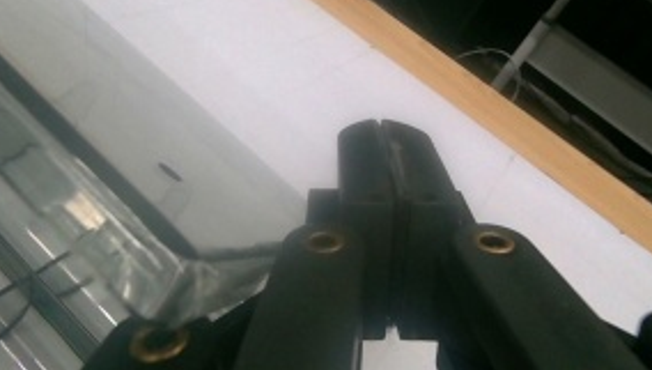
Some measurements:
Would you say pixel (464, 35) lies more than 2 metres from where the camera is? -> nope
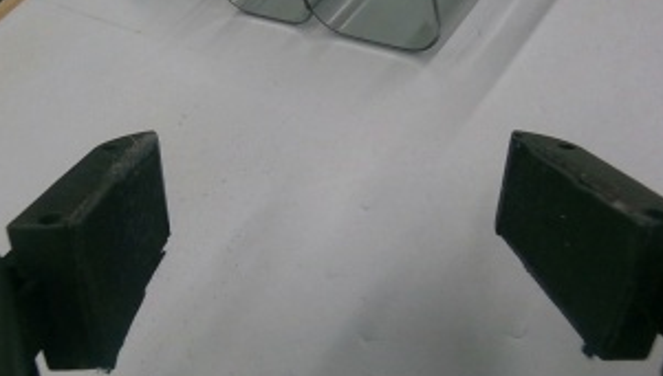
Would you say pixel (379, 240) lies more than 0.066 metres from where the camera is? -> yep
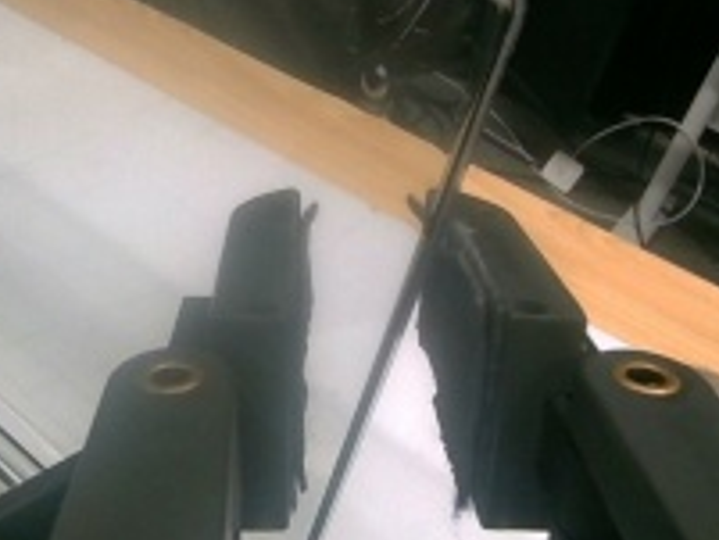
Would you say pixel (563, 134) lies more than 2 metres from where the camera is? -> nope
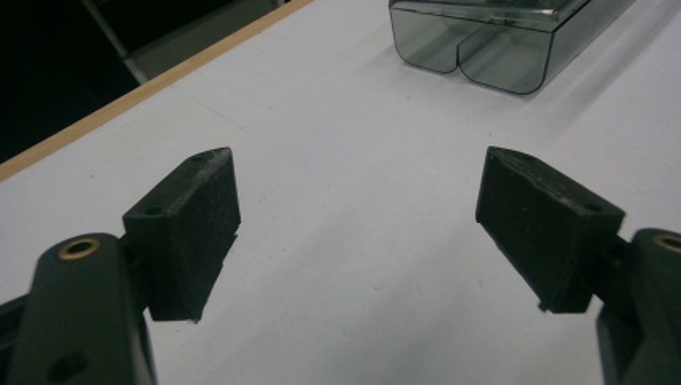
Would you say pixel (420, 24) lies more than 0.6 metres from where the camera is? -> nope
